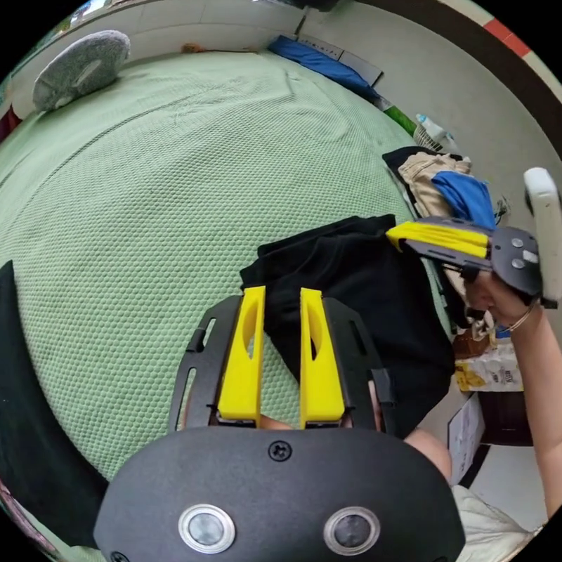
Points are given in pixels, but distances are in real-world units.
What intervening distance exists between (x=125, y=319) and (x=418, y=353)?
39.2cm

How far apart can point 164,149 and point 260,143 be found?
0.176 m

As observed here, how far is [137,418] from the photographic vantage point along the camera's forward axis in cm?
15.3

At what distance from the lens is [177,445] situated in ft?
0.135

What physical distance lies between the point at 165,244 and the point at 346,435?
0.263 metres

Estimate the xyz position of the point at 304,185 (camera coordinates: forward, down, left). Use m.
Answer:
(0.323, -0.165, -0.040)

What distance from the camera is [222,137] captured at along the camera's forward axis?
313 millimetres

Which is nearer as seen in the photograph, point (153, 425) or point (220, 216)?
point (153, 425)

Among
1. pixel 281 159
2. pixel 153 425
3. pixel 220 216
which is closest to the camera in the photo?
pixel 153 425

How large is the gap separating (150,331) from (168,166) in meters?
0.251

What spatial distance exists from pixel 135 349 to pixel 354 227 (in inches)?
12.41

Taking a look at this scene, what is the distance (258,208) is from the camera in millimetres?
281

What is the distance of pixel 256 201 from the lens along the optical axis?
0.933ft

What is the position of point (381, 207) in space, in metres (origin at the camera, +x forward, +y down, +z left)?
(0.364, -0.155, -0.205)

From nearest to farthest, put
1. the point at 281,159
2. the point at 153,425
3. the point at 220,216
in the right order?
the point at 153,425 → the point at 220,216 → the point at 281,159

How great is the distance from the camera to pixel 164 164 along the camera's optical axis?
0.259 metres

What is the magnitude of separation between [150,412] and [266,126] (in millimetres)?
535

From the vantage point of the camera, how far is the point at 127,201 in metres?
0.224

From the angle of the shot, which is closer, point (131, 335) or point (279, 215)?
point (131, 335)

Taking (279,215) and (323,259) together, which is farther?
(279,215)

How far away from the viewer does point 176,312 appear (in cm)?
20.7

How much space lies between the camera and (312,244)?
237 millimetres

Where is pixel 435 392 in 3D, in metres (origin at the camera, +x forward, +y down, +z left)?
(0.241, 0.184, -0.269)
